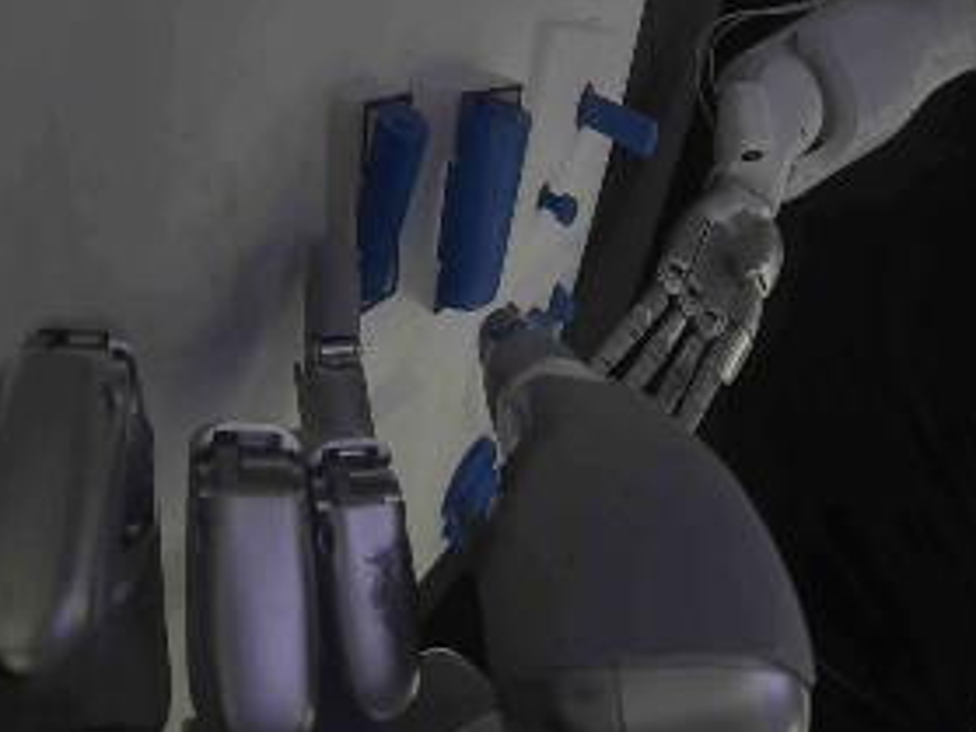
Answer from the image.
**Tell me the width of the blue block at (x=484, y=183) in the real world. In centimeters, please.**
About 2.5 cm, judging by the image.

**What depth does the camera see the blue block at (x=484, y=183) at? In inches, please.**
That's 5.9 in.

